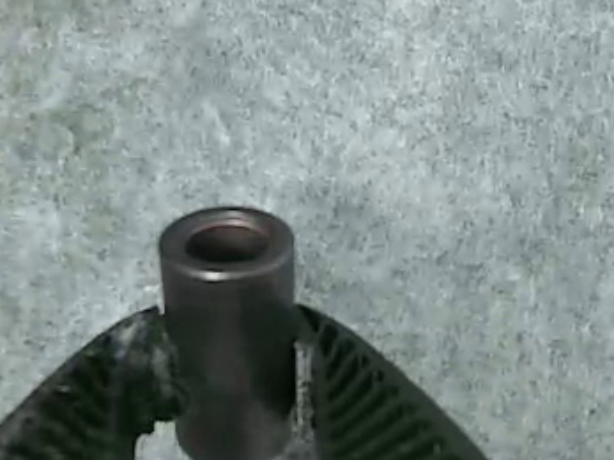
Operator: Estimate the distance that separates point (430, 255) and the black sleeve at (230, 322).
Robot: About 7.1 cm.
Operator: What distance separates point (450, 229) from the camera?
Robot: About 17.6 cm.
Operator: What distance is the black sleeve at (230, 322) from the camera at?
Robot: About 11.4 cm.
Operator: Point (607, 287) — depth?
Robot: About 18.4 cm.
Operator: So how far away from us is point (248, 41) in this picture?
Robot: About 16.9 cm.
